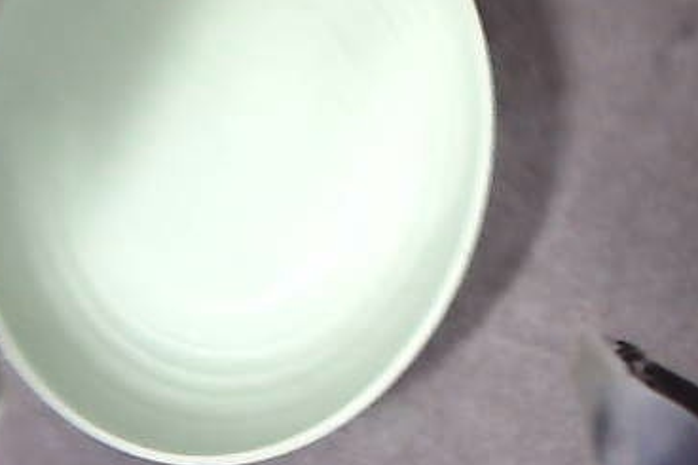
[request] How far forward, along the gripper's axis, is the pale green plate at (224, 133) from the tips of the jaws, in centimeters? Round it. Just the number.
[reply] 16
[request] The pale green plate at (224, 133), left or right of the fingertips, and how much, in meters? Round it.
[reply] left by 0.02
